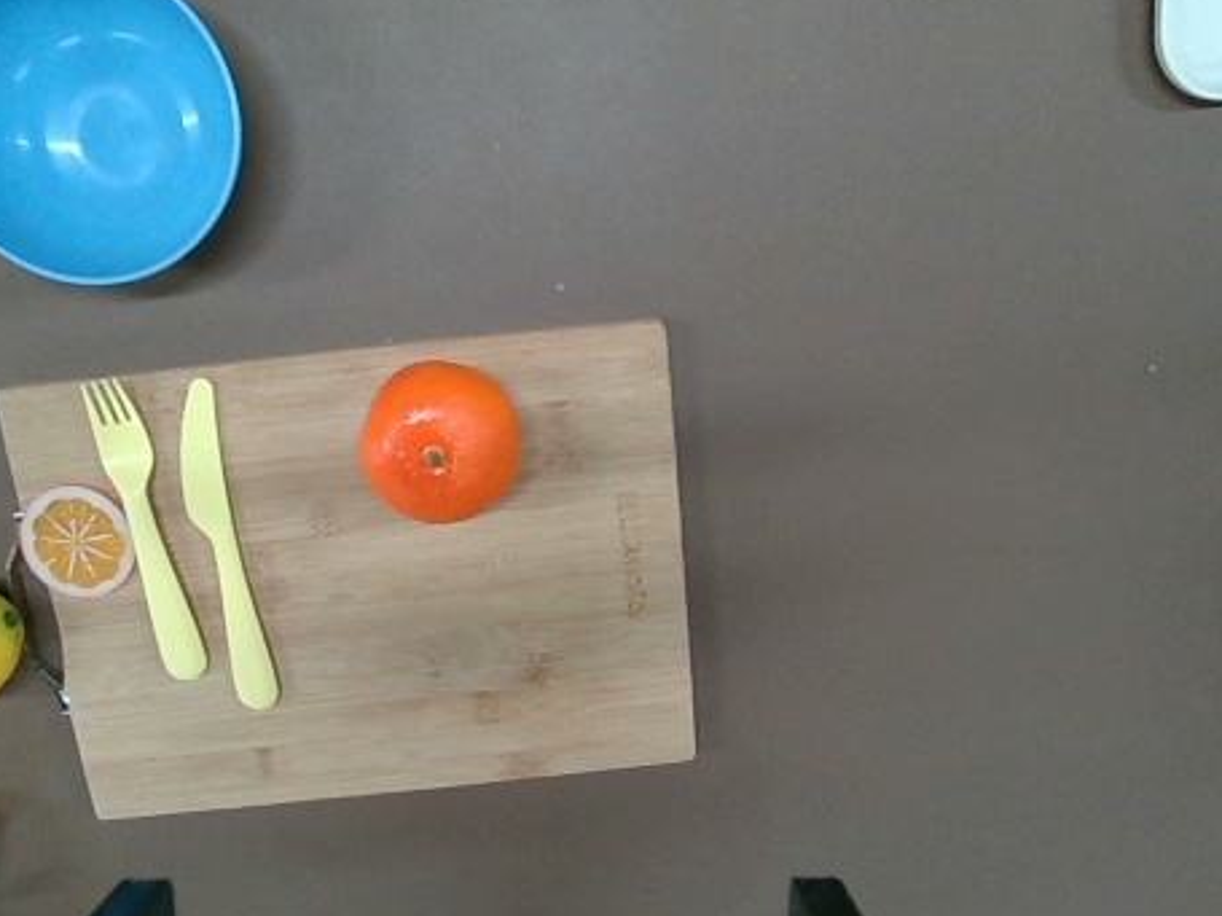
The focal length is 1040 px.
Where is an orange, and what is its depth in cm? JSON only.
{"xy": [439, 449], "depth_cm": 45.9}
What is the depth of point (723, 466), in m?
0.538
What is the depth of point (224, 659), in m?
0.540
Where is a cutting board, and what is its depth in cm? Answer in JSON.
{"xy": [498, 646], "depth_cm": 54.5}
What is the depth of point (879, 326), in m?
0.522
